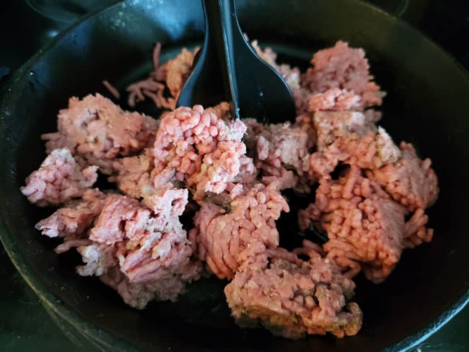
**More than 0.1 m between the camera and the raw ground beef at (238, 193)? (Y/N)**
Y

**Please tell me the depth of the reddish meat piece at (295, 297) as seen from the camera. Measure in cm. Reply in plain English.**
From the viewpoint of this photo, the reddish meat piece at (295, 297) is 27 cm away.

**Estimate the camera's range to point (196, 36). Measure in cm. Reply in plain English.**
Along the camera's viewing axis, point (196, 36) is 39 cm out.

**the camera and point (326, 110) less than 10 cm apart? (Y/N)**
N

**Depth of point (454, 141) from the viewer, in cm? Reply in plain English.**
The range from the camera to point (454, 141) is 32 cm.

